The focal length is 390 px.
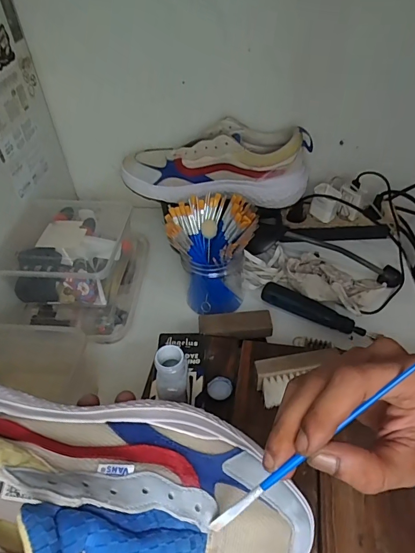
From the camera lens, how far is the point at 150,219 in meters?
0.753

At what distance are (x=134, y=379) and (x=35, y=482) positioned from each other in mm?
314

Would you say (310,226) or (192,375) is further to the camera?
(310,226)

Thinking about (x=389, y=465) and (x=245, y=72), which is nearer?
(x=389, y=465)

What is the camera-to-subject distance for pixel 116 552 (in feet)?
0.601

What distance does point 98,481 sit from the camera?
0.213 meters

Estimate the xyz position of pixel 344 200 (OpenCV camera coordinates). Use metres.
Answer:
(0.221, -0.122, 0.630)

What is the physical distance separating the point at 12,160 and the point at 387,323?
0.581 m

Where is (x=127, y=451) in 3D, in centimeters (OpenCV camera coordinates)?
(-5.0, 10.9, 24.0)

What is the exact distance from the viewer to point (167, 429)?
262 mm

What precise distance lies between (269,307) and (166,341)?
0.200m

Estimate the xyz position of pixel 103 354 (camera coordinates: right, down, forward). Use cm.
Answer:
(-13.7, 10.3, 51.7)

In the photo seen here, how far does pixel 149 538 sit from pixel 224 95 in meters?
0.689

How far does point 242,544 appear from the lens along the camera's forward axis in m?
0.238

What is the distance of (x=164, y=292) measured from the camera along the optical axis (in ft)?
1.989

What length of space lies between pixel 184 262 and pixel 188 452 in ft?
0.986

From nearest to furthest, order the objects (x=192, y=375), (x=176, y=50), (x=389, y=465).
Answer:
(x=389, y=465) < (x=192, y=375) < (x=176, y=50)

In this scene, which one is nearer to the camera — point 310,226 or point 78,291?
point 78,291

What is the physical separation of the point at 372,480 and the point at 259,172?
48.3 centimetres

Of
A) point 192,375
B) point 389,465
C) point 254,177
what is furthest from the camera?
point 254,177

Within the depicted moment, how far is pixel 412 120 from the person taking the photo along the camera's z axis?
2.420 feet

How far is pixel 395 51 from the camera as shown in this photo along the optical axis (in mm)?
636

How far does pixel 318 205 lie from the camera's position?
64.3 centimetres
